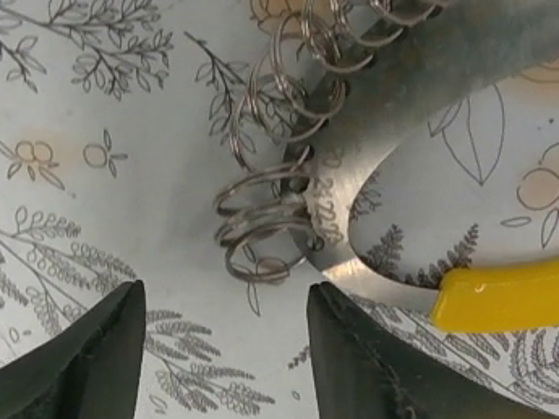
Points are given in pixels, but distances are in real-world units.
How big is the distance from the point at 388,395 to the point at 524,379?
11.0cm

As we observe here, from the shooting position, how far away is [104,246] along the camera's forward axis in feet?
0.516

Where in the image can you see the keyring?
(469, 41)

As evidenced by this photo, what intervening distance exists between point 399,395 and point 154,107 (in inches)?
3.46

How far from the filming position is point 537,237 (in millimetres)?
159

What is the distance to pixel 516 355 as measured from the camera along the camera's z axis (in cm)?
17.4

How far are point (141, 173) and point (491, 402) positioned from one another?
96 millimetres

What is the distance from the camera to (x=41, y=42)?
13.6 cm

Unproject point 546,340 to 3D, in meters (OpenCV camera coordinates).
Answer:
(0.070, 0.035, 0.172)

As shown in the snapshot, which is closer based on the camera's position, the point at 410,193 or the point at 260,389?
the point at 410,193

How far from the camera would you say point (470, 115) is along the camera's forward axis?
5.75 inches

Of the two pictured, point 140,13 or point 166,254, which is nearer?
point 140,13

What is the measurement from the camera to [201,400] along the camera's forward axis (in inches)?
7.03

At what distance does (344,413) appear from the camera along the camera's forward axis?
4.38 inches

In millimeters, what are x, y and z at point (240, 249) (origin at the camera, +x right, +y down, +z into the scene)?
(-10, 10, 159)

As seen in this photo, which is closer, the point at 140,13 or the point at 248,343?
the point at 140,13

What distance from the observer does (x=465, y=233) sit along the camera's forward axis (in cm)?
15.9
